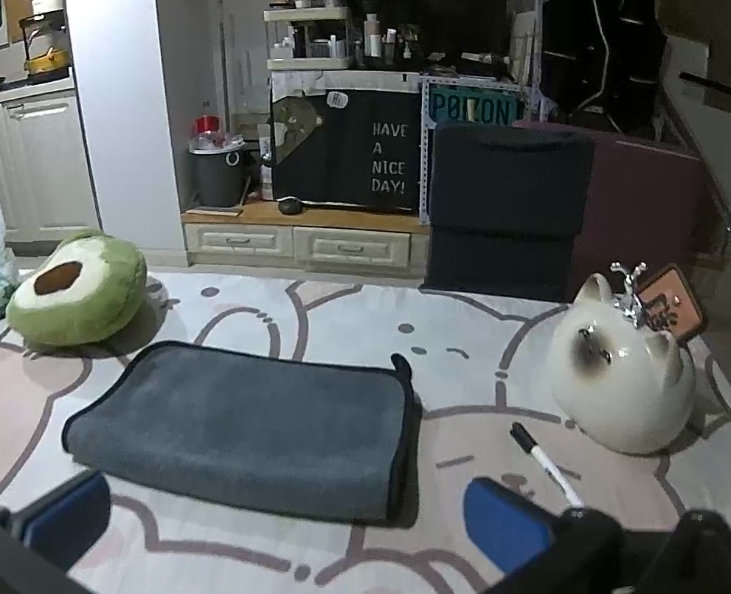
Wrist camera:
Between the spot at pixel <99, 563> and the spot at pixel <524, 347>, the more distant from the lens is the spot at pixel <524, 347>.
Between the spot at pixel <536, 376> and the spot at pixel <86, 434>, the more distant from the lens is the spot at pixel <536, 376>.
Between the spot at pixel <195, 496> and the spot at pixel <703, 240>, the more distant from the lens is the spot at pixel <703, 240>.
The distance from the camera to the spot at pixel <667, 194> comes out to 180.4 cm.
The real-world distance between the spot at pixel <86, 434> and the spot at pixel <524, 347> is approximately 48.0 cm.
